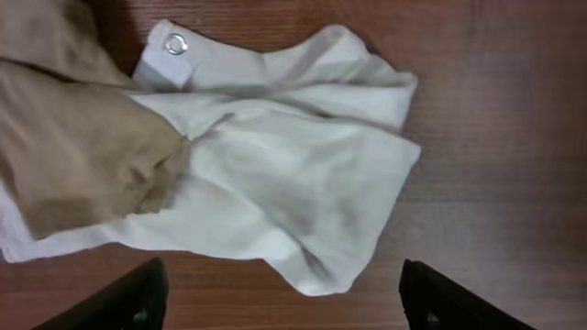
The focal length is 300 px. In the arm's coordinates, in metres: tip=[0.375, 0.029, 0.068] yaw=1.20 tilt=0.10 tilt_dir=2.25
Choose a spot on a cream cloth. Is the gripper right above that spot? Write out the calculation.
Cream cloth: at (303, 159)
Where the gripper would land: (284, 181)
Offset right in the picture ≈ 0.010 m
Offset up in the picture ≈ 0.013 m
Picture right, in the arm's axes = (cos(yaw), sin(yaw)) = (cos(1.20), sin(1.20)) = (0.362, 0.932)
Picture up, in the arm's axes = (-sin(yaw), cos(yaw)) = (-0.932, 0.362)
Move = offset right * picture right + offset up * picture up = 0.010 * (0.362, 0.932) + 0.013 * (-0.932, 0.362) = (-0.008, 0.014) m
New position = tip + move = (0.375, 0.029) + (-0.008, 0.014) = (0.367, 0.043) m
Length of the move = sqrt((-0.008)^2 + 0.014^2) = 0.016 m
Lined up (within 0.02 m)? 0.016 < 0.02, so yes
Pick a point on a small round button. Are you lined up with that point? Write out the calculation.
Small round button: at (176, 44)
Where the gripper would land: (284, 181)
Offset right in the picture ≈ -0.052 m
Offset up in the picture ≈ 0.071 m
Picture right, in the arm's axes = (cos(yaw), sin(yaw)) = (cos(1.20), sin(1.20)) = (0.362, 0.932)
Picture up, in the arm's axes = (-sin(yaw), cos(yaw)) = (-0.932, 0.362)
Move = offset right * picture right + offset up * picture up = -0.052 * (0.362, 0.932) + 0.071 * (-0.932, 0.362) = (-0.085, -0.023) m
New position = tip + move = (0.375, 0.029) + (-0.085, -0.023) = (0.290, 0.006) m
Length of the move = sqrt((-0.085)^2 + (-0.023)^2) = 0.088 m
Lined up (within 0.02 m)? 0.088 >= 0.02, so no
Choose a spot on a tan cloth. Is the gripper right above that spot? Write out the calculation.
Tan cloth: at (93, 151)
Where the gripper would land: (284, 181)
Offset right in the picture ≈ -0.101 m
Offset up in the picture ≈ 0.018 m
Picture right, in the arm's axes = (cos(yaw), sin(yaw)) = (cos(1.20), sin(1.20)) = (0.362, 0.932)
Picture up, in the arm's axes = (-sin(yaw), cos(yaw)) = (-0.932, 0.362)
Move = offset right * picture right + offset up * picture up = -0.101 * (0.362, 0.932) + 0.018 * (-0.932, 0.362) = (-0.053, -0.088) m
New position = tip + move = (0.375, 0.029) + (-0.053, -0.088) = (0.322, -0.059) m
Length of the move = sqrt((-0.053)^2 + (-0.088)^2) = 0.103 m
Lined up (within 0.02 m)? 0.103 >= 0.02, so no
